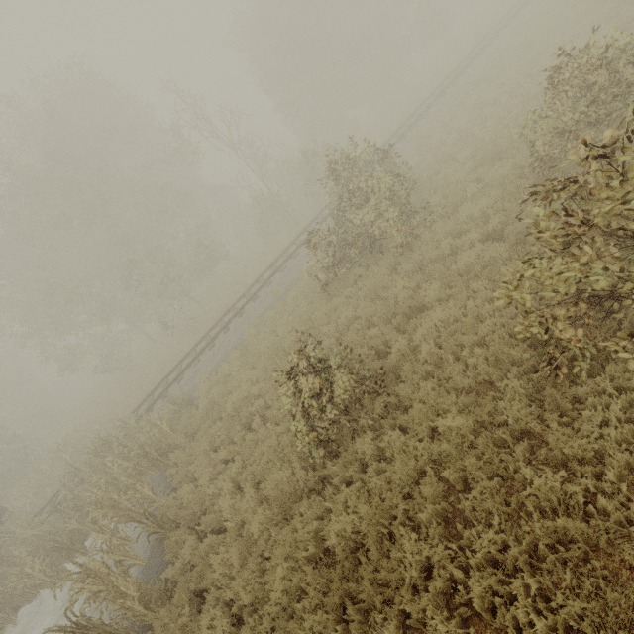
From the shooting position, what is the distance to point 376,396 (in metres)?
6.49

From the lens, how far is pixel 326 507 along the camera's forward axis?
613 centimetres

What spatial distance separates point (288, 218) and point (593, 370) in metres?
21.9

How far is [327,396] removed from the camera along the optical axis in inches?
246

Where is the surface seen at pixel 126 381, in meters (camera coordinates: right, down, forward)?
(-14.27, 4.85, 23.72)

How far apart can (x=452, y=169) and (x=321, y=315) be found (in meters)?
7.39

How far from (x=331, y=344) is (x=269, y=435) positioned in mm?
3098

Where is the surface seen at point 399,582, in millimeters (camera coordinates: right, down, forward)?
(1131, 3638, 4336)

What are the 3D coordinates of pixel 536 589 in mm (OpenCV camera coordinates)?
(2459, 3059, 3553)

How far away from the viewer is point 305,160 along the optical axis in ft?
65.1

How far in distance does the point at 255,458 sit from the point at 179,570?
2953mm

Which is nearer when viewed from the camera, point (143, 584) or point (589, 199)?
point (589, 199)

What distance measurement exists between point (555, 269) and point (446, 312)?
9.96 ft

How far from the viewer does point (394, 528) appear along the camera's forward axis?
15.8ft

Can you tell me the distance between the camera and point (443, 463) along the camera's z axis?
5316 mm

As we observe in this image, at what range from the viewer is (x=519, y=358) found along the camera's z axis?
5418mm

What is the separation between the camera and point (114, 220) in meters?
21.9

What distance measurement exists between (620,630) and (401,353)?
16.2ft

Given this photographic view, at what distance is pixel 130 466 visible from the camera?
431 inches

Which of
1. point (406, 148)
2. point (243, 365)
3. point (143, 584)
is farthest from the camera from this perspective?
point (406, 148)

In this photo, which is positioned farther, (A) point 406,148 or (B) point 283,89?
(B) point 283,89

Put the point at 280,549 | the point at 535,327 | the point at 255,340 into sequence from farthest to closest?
1. the point at 255,340
2. the point at 280,549
3. the point at 535,327

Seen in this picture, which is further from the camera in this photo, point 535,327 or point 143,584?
point 143,584
